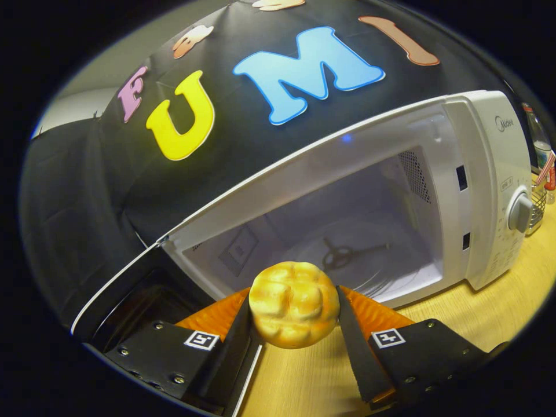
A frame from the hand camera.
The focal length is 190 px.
Query: Give me the range from the camera to the spot at <393, 317>.
Result: 7.2 centimetres
Query: Give me the range from the camera to the spot at <326, 297>.
Result: 10.7 centimetres
Query: Give me the range from the camera to the spot at <147, 175>.
Result: 60.5 centimetres
Query: Give me the range from the camera to the spot at <430, 287>.
Result: 14.2 centimetres
Query: Give me the range from the camera to the spot at <339, 303>.
Result: 10.8 centimetres
